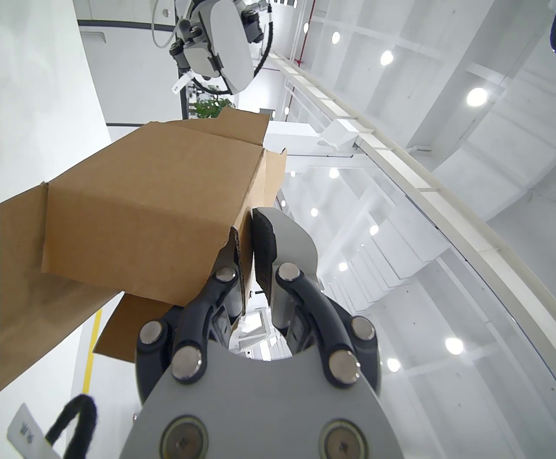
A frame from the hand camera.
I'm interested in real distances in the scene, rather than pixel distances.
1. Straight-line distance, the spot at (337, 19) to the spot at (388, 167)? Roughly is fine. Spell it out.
sixteen feet
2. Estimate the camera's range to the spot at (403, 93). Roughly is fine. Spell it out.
fourteen feet
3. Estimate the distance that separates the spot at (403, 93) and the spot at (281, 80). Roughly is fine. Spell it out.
fourteen feet
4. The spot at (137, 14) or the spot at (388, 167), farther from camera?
the spot at (388, 167)
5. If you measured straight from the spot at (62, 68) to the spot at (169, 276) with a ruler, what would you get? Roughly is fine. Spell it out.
two feet
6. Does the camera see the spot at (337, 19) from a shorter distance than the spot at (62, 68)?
no
